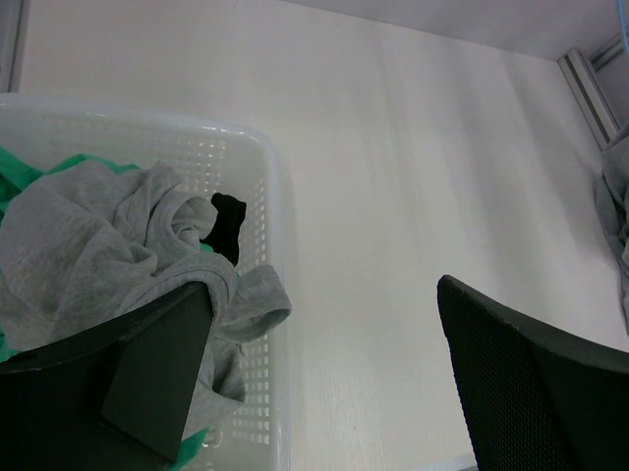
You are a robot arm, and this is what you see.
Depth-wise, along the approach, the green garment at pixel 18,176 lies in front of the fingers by 164 millimeters.
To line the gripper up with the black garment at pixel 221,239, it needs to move 103 millimeters to the left.
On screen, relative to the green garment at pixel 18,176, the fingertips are lower.
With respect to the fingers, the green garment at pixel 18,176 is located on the left.
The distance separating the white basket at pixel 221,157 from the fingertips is 294 millimeters.
